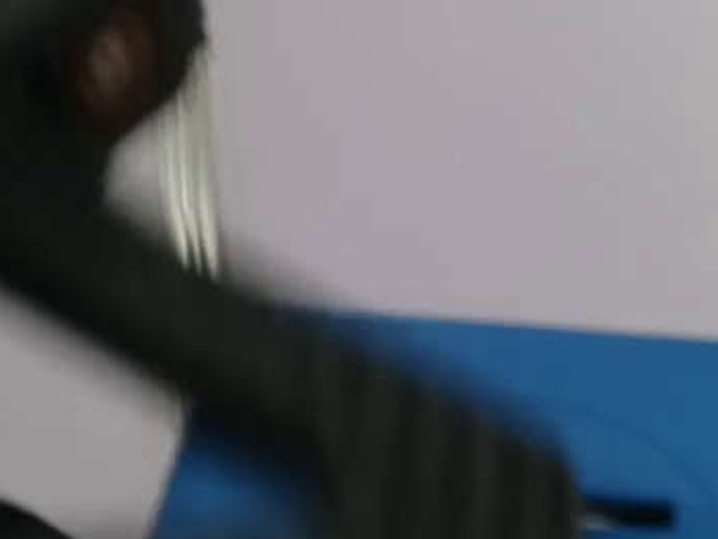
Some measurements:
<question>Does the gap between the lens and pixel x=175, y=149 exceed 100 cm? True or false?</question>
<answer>false</answer>
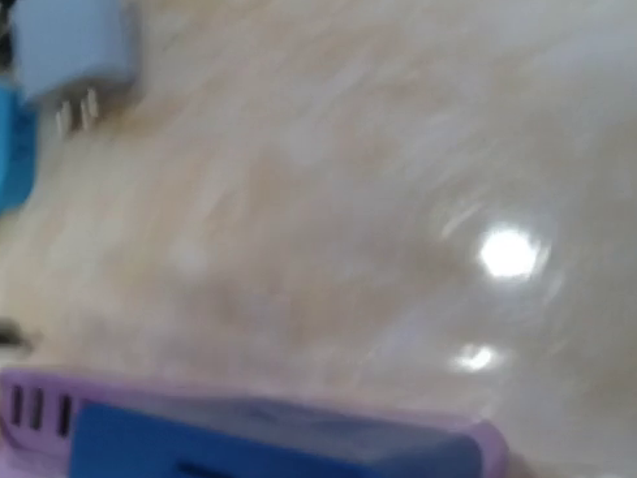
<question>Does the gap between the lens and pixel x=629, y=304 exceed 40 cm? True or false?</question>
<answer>false</answer>
